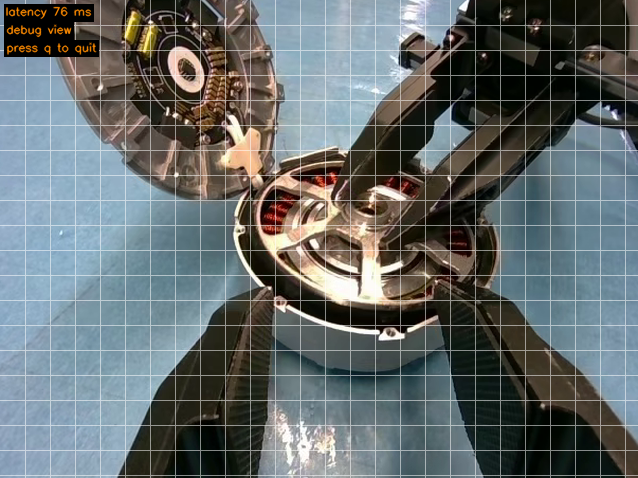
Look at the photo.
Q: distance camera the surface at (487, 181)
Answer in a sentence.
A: The surface at (487, 181) is at a depth of 12.1 centimetres.
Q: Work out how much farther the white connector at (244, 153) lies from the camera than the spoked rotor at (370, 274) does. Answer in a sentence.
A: Relative to the spoked rotor at (370, 274), the white connector at (244, 153) is further back by 2.2 centimetres.
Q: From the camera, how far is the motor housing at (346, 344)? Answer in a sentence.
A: The motor housing at (346, 344) sits 12.1 centimetres from the camera.
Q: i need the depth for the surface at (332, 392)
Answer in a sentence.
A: The distance from the camera to the surface at (332, 392) is 14.2 centimetres.
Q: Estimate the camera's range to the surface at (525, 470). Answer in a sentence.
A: In this image, the depth of the surface at (525, 470) is roughly 6.6 centimetres.
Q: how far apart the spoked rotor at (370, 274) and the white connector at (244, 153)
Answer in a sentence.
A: The vector from the spoked rotor at (370, 274) to the white connector at (244, 153) has a length of 6.3 centimetres.
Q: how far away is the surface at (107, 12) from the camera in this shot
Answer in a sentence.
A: The distance between the camera and the surface at (107, 12) comes out to 11.7 centimetres.
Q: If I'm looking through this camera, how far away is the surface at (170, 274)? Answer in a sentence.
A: Seen from the camera, the surface at (170, 274) lies at a depth of 17.1 centimetres.
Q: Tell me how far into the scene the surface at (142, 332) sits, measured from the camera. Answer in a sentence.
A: Looking through the camera, the surface at (142, 332) is about 15.2 centimetres away.
